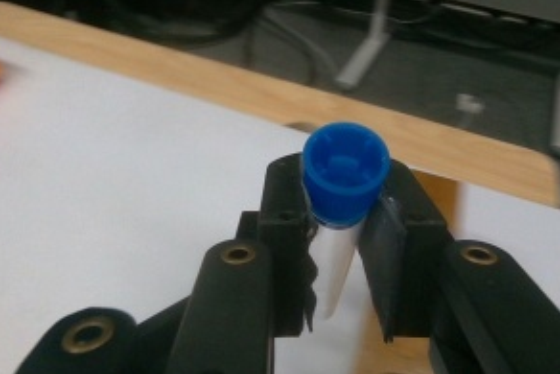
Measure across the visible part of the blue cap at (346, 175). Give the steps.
Actual span ~ 2.1 cm
Opposite edges: (346, 123), (346, 225)
Span in pixels = 225 - 123 = 102 px
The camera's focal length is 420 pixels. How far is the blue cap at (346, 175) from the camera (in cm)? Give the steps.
Distance = focal length * actual span / span in pixels = 420 * 2.1 / 102 = 8.6 cm
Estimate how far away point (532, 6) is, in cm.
143.7
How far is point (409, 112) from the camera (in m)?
1.44
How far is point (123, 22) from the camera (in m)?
1.53
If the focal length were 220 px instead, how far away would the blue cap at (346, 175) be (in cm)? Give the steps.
Distance = focal length * actual span / span in pixels = 220 * 2.1 / 102 = 4.5 cm
